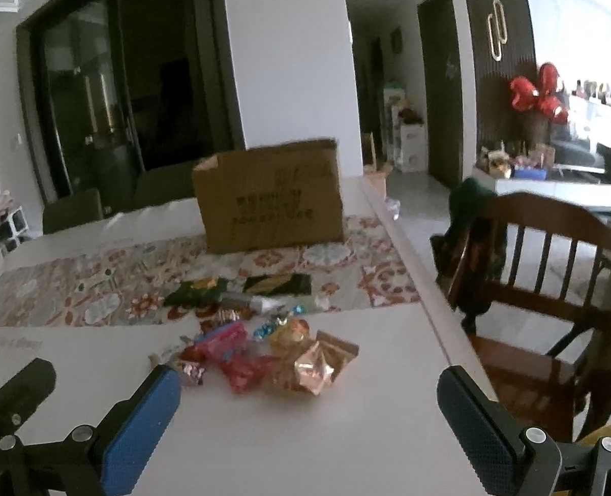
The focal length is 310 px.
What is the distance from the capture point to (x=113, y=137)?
1.602 metres

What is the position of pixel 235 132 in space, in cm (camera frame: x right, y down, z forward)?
(-35.8, -59.7, 151.4)

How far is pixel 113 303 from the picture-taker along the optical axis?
0.429 m

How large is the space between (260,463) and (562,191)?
2.834m

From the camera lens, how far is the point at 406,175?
3.488 meters

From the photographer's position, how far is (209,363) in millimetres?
292

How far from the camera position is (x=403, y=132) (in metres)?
3.364

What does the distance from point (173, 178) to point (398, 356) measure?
90.5cm

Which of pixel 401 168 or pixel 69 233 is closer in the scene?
pixel 69 233

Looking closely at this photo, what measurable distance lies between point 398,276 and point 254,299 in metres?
0.187

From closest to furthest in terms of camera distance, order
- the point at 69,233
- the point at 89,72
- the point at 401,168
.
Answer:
the point at 69,233 → the point at 89,72 → the point at 401,168

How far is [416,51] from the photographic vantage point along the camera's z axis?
10.023ft

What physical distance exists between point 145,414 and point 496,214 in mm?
584

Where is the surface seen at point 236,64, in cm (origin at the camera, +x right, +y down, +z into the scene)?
(-34.5, -92.6, 135.2)

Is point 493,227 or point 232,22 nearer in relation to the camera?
point 493,227

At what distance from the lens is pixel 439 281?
0.451 metres

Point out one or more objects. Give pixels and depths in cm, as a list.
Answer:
- white table (305, 458): 19.8 cm
- patterned floral runner (101, 290): 47.3 cm
- red packet (223, 338): 30.1 cm
- brown cardboard box (269, 196): 47.4 cm
- dark packet (277, 283): 40.1 cm
- green bag (198, 292): 38.7 cm

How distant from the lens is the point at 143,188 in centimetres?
94.5
